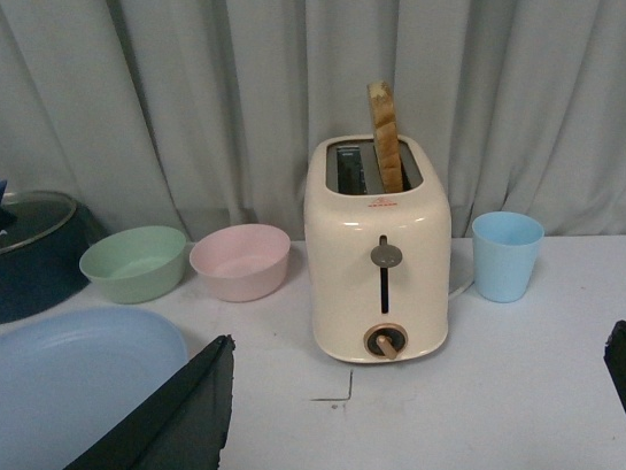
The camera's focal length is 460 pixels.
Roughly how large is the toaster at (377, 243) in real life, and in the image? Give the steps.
Actual size ~ 18.3 cm
Edge pixels: (377, 169), (377, 362)
Size in pixels = 362 - 169 = 193 px
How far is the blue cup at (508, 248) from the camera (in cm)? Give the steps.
Actual size ~ 10.2 cm
Edge pixels: (508, 212), (508, 301)
Size in pixels = 301 - 212 = 89 px
Depth = focal length * actual size / size in pixels = 460 * 10.2 / 89 = 52.7 cm
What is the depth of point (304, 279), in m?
0.56
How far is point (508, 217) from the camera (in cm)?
52.5
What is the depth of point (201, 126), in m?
0.52
